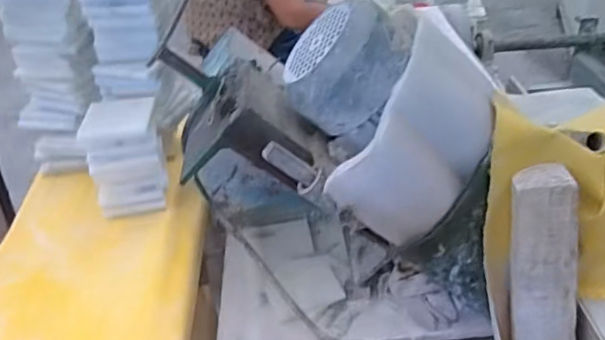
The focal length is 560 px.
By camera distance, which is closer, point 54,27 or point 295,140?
point 295,140

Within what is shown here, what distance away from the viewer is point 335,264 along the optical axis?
81.6 cm

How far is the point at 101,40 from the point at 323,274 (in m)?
0.490

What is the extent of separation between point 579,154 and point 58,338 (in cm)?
65.8

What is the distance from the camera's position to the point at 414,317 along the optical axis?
0.741 metres

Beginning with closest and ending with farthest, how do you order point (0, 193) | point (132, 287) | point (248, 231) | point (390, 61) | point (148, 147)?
point (390, 61) < point (132, 287) < point (148, 147) < point (248, 231) < point (0, 193)

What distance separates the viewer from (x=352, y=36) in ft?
1.915

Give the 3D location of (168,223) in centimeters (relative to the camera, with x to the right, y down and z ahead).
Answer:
(-20.3, 8.0, 84.1)

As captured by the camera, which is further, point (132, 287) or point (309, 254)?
point (309, 254)

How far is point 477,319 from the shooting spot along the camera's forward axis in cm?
72.8

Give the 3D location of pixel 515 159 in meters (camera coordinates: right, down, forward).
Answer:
(0.245, -0.012, 0.640)

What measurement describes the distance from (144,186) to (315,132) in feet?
1.035

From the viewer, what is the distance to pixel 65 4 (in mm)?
837

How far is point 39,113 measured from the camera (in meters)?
0.905

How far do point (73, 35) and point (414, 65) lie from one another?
54.8 centimetres

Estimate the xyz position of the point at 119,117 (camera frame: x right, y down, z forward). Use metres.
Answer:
(-0.271, -0.078, 0.825)

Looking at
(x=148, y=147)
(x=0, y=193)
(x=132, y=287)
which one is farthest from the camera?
(x=0, y=193)

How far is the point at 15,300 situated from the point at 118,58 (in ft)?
1.256

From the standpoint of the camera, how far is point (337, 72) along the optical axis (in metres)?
0.585

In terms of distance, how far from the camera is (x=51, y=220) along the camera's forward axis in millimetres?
870

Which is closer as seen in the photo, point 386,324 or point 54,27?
point 386,324

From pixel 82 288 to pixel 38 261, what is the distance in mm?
100

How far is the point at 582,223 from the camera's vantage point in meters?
0.634
